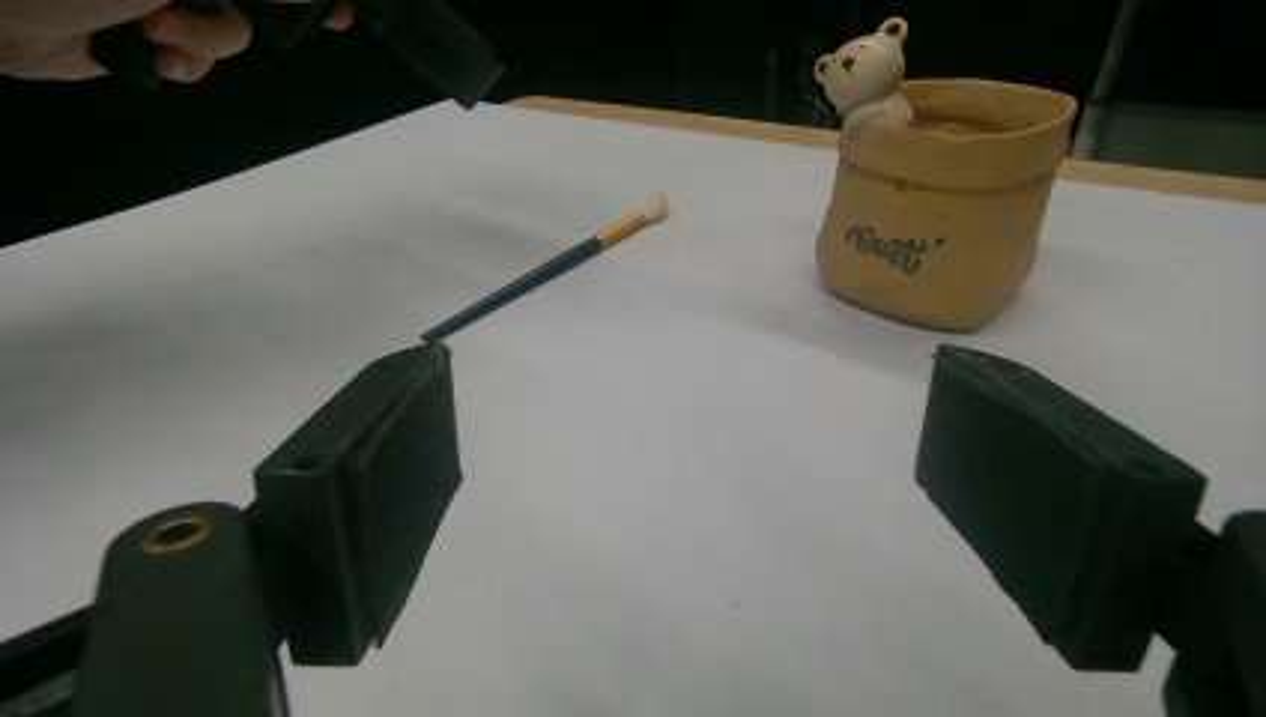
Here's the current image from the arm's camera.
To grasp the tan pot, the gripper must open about 7.2 centimetres.
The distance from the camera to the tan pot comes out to 21.8 centimetres.
